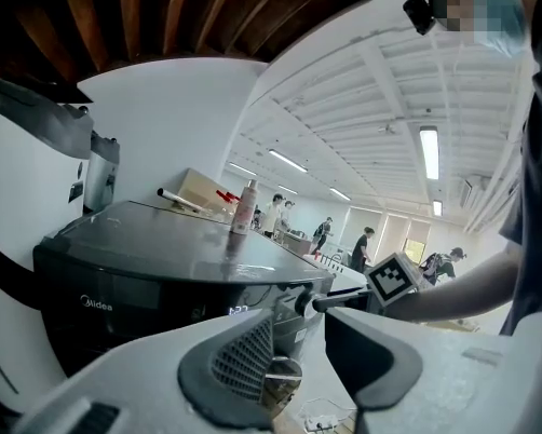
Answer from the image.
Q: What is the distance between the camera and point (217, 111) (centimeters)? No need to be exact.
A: 148 centimeters
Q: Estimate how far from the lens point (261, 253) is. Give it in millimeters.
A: 453 millimeters
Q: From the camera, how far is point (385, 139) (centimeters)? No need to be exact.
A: 208 centimeters
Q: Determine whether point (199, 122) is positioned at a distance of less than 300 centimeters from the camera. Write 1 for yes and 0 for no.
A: 1
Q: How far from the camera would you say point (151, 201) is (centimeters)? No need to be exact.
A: 136 centimeters
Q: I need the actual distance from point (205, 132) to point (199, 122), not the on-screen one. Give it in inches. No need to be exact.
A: 4 inches
